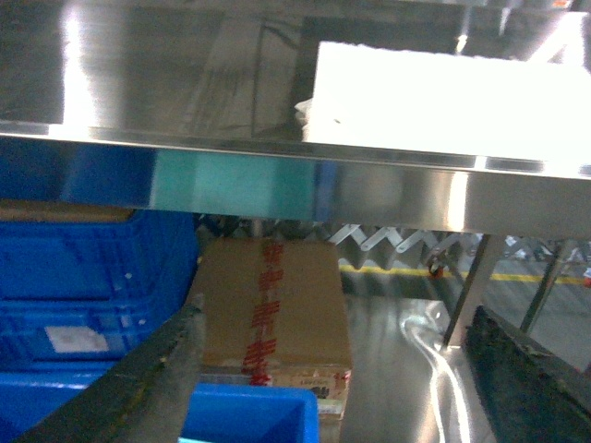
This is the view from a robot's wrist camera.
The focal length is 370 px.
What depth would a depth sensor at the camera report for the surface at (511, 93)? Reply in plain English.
It's about 42.5 centimeters away.
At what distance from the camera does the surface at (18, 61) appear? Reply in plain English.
Roughly 45.9 centimeters.
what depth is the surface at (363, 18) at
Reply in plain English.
Approximately 57.8 centimeters.
